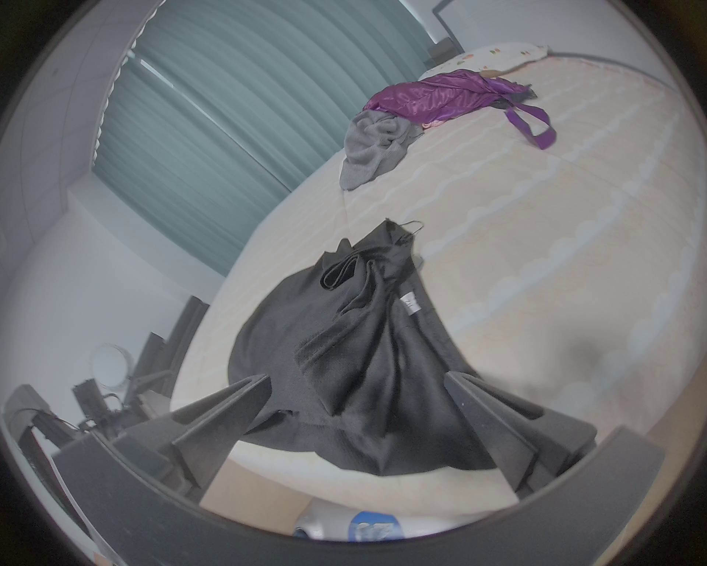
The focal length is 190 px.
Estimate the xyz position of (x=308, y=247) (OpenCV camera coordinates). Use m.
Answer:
(-0.090, -0.072, 0.373)

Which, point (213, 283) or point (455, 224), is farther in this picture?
point (213, 283)

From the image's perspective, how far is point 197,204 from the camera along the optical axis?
1.58 m

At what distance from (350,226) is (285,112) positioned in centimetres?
154.0

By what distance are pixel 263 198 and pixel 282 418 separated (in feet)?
6.29

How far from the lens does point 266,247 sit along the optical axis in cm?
68.1

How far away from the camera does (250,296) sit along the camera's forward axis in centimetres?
45.8

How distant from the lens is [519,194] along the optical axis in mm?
130

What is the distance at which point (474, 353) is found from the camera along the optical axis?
102 millimetres

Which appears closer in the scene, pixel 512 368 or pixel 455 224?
pixel 512 368

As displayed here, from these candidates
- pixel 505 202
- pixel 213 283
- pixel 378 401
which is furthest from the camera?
pixel 213 283

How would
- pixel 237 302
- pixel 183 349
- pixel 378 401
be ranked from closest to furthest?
pixel 378 401
pixel 237 302
pixel 183 349

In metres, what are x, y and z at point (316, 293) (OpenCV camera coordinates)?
(-0.044, 0.012, 0.225)

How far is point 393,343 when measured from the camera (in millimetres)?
130

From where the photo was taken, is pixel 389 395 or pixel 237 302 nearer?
pixel 389 395

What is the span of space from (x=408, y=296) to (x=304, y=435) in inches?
5.66

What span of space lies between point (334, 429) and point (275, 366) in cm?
10.2

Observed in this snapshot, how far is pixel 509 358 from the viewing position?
86 millimetres

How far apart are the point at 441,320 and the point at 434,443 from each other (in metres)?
0.08

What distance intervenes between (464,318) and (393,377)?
0.202ft

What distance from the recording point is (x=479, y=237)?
0.14 meters

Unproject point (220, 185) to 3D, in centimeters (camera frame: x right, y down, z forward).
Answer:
(-127.4, -93.3, 148.0)

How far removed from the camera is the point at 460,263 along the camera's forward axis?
5.58 inches
